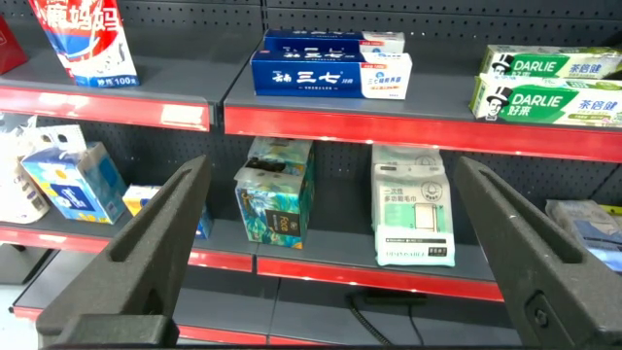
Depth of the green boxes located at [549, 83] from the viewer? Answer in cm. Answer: Estimated at 41.7 cm.
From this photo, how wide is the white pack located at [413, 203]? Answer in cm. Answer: About 17.1 cm, judging by the image.
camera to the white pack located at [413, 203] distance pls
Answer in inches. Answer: Estimated at 28.9 in.
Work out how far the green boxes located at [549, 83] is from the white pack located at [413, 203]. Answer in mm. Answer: Around 373 mm, point to point.
